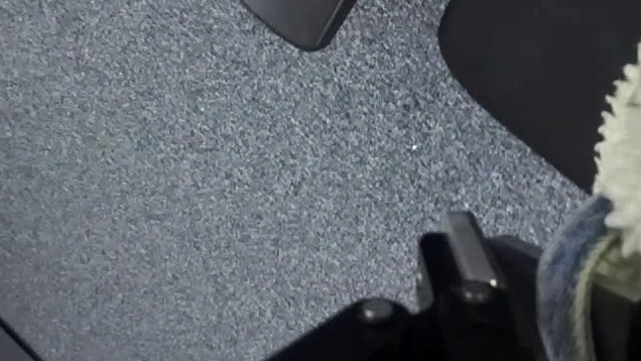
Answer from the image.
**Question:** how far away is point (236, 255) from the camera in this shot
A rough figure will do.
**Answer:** That's 1.79 metres.

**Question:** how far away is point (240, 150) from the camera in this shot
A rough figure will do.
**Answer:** That's 1.60 metres.

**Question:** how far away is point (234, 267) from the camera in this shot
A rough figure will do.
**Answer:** That's 1.82 metres.

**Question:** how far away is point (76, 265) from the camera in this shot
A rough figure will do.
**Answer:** That's 2.26 metres.

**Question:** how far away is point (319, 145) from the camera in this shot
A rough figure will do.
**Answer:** That's 1.46 metres.

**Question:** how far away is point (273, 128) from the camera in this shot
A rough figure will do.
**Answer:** That's 1.51 metres.

